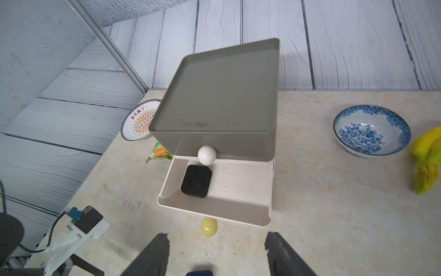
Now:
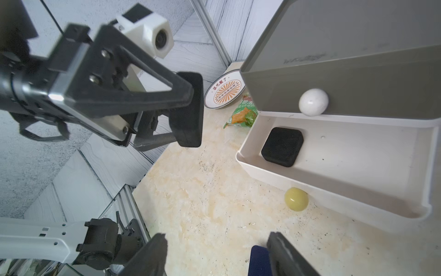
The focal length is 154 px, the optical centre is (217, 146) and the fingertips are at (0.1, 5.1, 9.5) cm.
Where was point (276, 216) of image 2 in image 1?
[203, 237]
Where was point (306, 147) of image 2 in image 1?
[214, 178]
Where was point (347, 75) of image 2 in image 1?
[222, 139]
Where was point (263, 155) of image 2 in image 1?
[183, 191]
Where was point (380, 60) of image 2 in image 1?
[235, 134]
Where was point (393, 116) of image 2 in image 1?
[252, 159]
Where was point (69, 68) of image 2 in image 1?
out of view
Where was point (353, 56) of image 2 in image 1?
[221, 130]
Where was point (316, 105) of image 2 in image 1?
[208, 158]
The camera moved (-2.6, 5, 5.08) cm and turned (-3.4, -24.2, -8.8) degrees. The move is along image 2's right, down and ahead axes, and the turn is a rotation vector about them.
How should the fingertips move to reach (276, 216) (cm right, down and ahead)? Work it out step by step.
Match in image 1: (203, 237)
Lens distortion: small, but non-square pixels can throw off triangulation
Estimated depth: about 29.8 cm
Right of the camera: about 11.3 cm
Down from the camera: about 12.5 cm
From the fingertips = (right, down, depth) - fingertips = (11.3, 12.5, 29.8) - (0.1, 5.1, 9.5) = (11.2, 7.4, 20.3) cm
Would closing now pinch that exact spot? no
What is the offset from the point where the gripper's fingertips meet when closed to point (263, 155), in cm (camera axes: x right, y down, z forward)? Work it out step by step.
Match in image 1: (183, 191)
Lens distortion: small, but non-square pixels can throw off triangulation
Estimated depth: about 27.1 cm
Right of the camera: about 8.0 cm
Down from the camera: about 1.4 cm
From the fingertips = (right, down, depth) - fingertips = (8.0, 1.4, 27.1) - (0.1, 5.1, 9.5) = (7.9, -3.7, 17.6) cm
Would closing now pinch that exact spot? no
